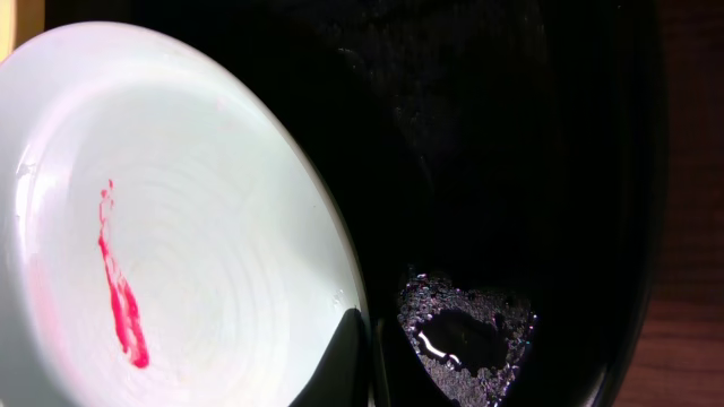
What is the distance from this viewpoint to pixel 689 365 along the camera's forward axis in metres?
0.104

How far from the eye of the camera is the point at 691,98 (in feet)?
0.307

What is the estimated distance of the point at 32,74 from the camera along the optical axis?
0.128 metres

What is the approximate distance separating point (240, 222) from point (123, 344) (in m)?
0.077

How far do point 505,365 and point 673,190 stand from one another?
0.069m

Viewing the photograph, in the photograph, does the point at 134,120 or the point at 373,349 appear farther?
the point at 134,120

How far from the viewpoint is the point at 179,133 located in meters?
0.121

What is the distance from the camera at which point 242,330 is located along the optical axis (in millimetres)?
125

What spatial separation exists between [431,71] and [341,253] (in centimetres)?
6.0

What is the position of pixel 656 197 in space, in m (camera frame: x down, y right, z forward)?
(-0.001, 0.081, 0.098)

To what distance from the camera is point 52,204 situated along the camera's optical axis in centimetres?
14.3

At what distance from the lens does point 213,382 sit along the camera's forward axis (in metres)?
0.132

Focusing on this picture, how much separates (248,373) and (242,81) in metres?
0.100

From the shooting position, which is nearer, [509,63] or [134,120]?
[509,63]

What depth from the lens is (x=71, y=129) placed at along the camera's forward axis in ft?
0.442

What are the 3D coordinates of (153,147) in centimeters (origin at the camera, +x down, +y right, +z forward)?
(-1.9, -7.0, 12.5)

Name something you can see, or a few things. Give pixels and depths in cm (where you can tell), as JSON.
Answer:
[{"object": "plate", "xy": [170, 226], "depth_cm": 12.8}, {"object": "small water puddle", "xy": [464, 332]}]
